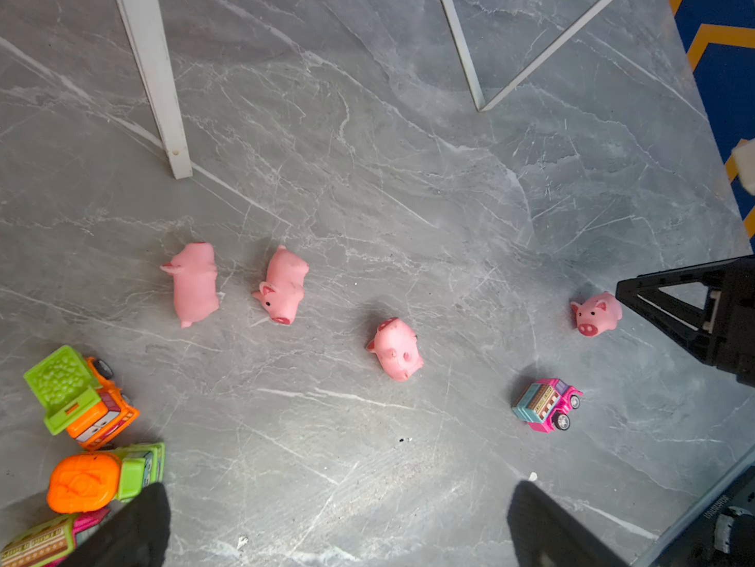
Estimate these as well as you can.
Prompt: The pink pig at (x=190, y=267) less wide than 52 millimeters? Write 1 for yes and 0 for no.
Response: 1

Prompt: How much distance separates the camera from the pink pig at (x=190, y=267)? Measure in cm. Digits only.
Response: 20.8

